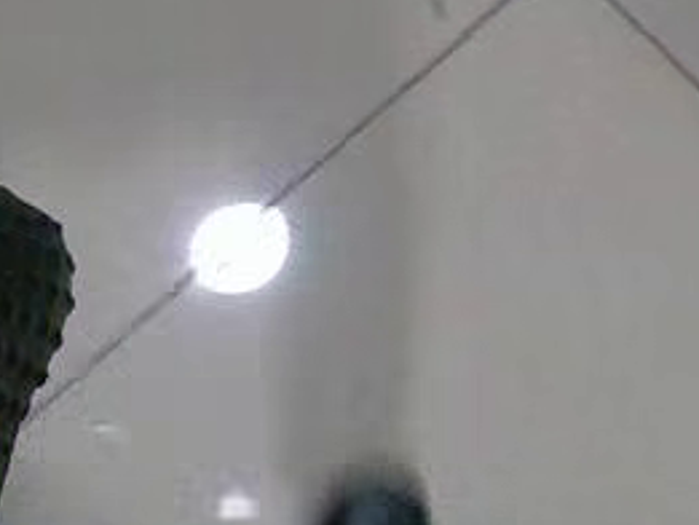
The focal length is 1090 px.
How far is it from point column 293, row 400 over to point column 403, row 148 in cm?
16.0
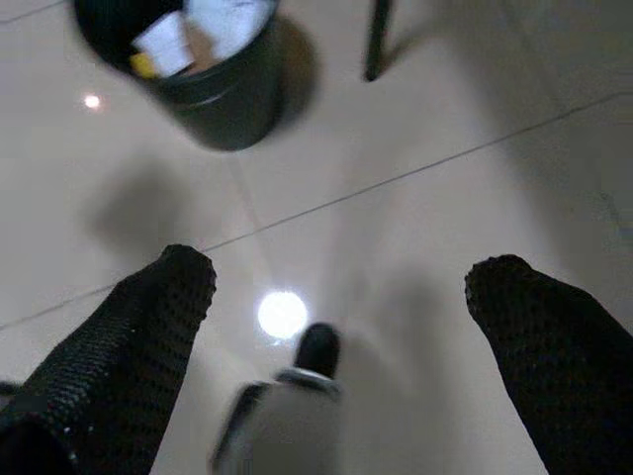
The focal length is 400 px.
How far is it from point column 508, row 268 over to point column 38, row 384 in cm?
8.6
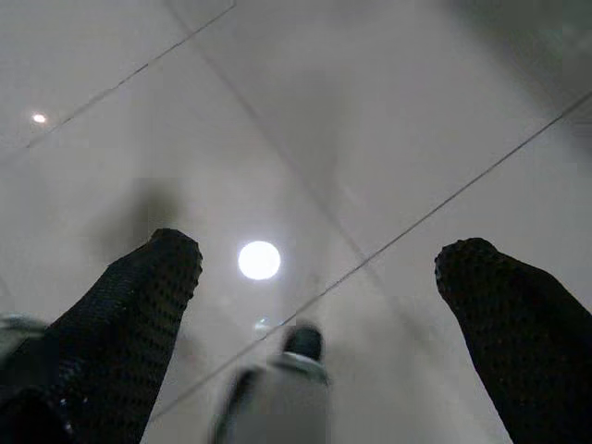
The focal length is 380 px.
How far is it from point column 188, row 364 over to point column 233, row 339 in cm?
8.6
